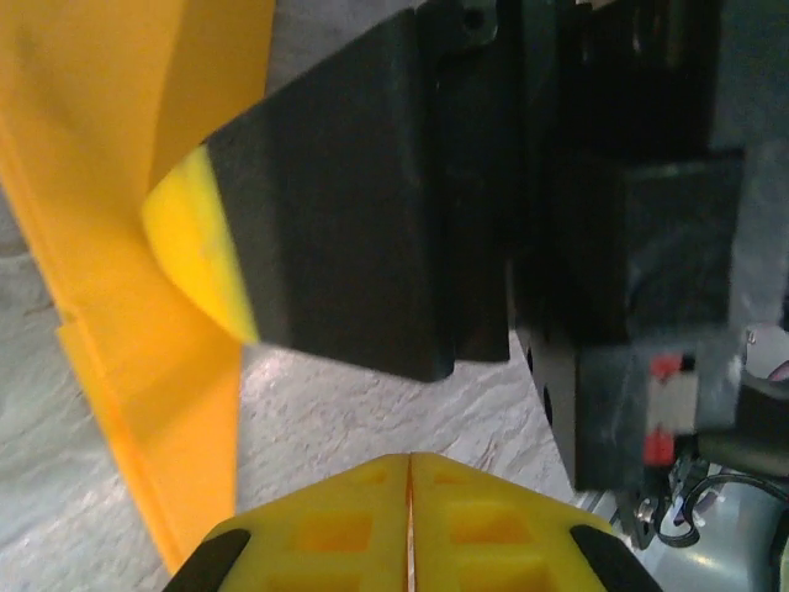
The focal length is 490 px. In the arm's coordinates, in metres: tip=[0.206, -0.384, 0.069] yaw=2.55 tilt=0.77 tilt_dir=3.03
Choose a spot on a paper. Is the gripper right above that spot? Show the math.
Paper: at (123, 308)
Going straight down, the gripper lands at: (279, 406)
Gap right in the picture ≈ -0.036 m
Gap up in the picture ≈ 0.031 m
Picture right, in the arm's axes = (cos(yaw), sin(yaw)) = (cos(2.55), sin(2.55)) = (-0.830, 0.558)
Picture up, in the arm's axes = (-sin(yaw), cos(yaw)) = (-0.558, -0.830)
Move = gap right × picture right + gap up × picture up = -0.036 × (-0.830, 0.558) + 0.031 × (-0.558, -0.830) = (0.013, -0.046) m
Goal = tip + move = (0.206, -0.384) + (0.013, -0.046) = (0.219, -0.430) m
Distance to move = √(0.013² + (-0.046)²) = 0.048 m
Lined up (within 0.02 m)? 0.048 ≥ 0.02, so no
